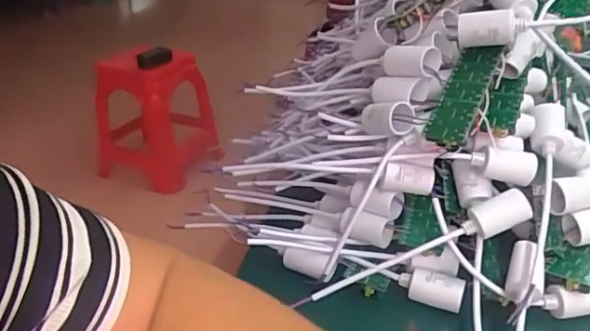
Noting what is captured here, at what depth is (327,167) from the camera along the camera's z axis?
1.755 ft

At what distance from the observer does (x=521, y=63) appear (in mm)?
473

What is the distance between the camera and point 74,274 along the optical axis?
0.789 ft

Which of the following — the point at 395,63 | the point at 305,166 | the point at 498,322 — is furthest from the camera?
the point at 305,166

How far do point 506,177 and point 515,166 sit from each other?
1.1 centimetres

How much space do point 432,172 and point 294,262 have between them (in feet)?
0.484

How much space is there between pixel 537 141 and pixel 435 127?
0.356 feet

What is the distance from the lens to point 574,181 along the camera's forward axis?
0.466 meters

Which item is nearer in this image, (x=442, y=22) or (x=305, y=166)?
(x=442, y=22)

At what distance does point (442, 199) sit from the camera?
46.8 centimetres

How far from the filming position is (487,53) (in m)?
0.455

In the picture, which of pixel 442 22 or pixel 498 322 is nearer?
pixel 498 322

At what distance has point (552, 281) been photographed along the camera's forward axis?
438 millimetres

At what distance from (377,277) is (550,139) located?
0.636 ft

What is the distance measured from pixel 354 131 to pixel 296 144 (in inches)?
3.72

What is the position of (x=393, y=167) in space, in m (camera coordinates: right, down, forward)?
(0.087, 0.002, 0.470)

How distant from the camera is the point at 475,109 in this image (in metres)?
0.425

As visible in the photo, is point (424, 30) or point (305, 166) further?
point (305, 166)

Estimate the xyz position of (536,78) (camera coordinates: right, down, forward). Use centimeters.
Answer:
(23.0, -8.3, 50.8)

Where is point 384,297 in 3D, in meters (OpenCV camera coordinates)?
(0.079, 0.116, 0.467)

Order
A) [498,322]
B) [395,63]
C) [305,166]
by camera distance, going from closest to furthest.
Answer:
[498,322], [395,63], [305,166]

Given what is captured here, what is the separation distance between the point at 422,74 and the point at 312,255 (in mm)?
186

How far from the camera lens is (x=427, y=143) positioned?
448 mm
